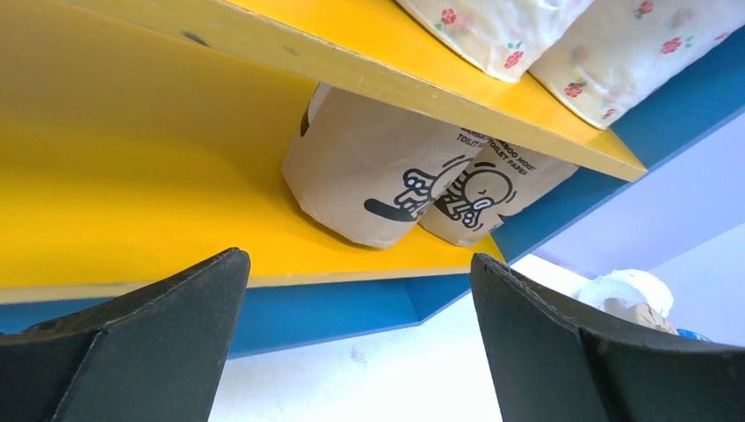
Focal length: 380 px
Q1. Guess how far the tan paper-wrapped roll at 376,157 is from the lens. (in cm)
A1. around 20.0 centimetres

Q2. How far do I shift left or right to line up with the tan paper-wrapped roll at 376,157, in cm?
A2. 0.8 centimetres to the right

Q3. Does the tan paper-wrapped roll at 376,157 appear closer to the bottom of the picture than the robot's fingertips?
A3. no

